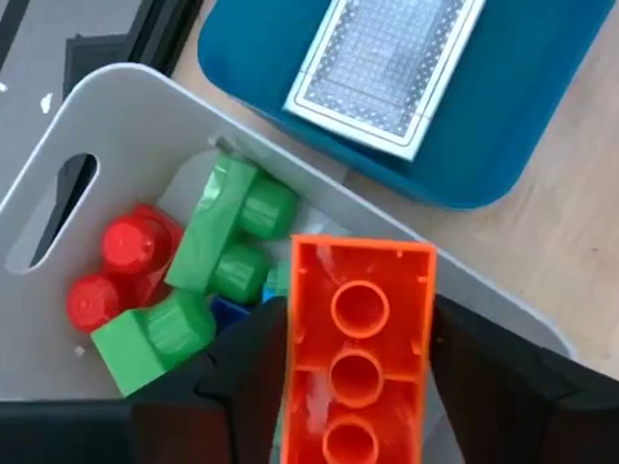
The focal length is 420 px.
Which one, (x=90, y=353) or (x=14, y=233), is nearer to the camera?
(x=14, y=233)

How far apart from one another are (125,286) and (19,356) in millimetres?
47

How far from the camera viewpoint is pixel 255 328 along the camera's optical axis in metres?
0.08

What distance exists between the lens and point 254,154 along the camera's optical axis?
16.4cm

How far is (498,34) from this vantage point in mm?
201

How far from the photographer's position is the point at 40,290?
0.582 ft

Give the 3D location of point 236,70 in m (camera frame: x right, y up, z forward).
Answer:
(-0.030, 0.066, 0.170)

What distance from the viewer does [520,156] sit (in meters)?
0.14

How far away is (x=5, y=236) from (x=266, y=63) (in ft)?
0.41

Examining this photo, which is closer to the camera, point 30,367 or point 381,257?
point 381,257

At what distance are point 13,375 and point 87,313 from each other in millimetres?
34

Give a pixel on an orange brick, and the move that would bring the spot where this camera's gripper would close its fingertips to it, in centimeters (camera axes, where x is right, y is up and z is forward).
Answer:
(356, 348), offset (-0.1, -0.5, -2.0)

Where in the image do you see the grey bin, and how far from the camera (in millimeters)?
(54, 143), 150 millimeters

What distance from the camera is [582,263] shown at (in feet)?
0.61

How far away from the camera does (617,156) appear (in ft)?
0.62

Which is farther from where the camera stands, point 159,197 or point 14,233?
point 159,197

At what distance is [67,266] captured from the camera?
7.21 inches

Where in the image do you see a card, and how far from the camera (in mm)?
(387,58), 191 mm

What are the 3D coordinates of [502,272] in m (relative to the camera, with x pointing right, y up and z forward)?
(0.090, -0.019, 0.193)

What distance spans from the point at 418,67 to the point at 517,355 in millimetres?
152
